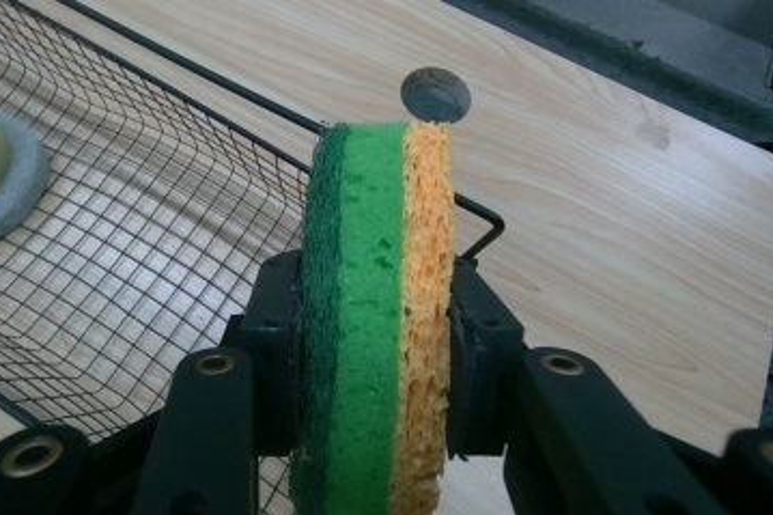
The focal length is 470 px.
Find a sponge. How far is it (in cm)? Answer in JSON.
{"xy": [377, 218], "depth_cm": 8.0}
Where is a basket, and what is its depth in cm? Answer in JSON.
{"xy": [61, 313], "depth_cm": 25.5}
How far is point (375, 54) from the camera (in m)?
0.34
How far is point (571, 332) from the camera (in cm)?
27.1
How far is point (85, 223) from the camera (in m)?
0.28
